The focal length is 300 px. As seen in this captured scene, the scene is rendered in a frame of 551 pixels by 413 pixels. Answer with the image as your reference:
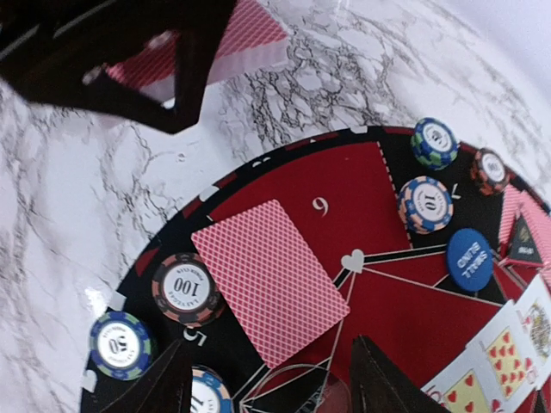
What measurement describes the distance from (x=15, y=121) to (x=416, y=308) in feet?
1.28

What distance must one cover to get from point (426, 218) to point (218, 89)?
0.626 ft

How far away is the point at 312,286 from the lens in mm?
173

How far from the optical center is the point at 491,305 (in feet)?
0.57

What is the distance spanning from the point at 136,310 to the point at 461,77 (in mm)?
391

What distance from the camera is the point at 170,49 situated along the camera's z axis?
0.11 meters

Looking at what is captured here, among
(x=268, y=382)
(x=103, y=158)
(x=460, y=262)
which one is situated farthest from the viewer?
(x=103, y=158)

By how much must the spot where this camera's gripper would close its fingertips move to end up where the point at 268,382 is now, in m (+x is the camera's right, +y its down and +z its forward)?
(-0.001, 0.051, 0.057)

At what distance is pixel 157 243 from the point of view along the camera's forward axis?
0.18m

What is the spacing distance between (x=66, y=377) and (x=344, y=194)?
0.23 metres

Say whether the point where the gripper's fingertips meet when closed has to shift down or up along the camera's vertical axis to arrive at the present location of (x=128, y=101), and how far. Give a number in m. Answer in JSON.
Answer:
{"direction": "up", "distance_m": 0.087}

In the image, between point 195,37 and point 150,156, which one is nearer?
point 195,37

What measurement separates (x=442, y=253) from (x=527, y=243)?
9.5cm

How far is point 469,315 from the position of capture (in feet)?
0.56

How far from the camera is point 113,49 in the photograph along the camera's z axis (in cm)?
5.9

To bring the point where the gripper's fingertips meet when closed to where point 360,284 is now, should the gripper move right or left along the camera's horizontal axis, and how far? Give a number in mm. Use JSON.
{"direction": "right", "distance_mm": 57}

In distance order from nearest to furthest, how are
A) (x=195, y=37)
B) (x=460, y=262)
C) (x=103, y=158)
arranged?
(x=195, y=37), (x=460, y=262), (x=103, y=158)

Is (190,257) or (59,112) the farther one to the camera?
(59,112)

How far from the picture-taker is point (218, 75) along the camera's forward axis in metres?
0.11

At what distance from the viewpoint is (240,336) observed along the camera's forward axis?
6.40 inches

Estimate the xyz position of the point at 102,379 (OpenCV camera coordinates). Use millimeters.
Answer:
(-103, 109, 144)

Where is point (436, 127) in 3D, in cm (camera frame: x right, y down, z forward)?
(13.6, -6.2, 20.8)

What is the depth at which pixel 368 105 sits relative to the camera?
0.789 feet

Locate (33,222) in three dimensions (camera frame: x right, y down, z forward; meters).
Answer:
(-0.183, 0.014, 0.181)

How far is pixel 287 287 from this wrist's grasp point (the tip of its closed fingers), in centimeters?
7.5

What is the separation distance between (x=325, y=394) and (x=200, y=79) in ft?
0.57

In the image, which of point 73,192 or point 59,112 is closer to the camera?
point 73,192
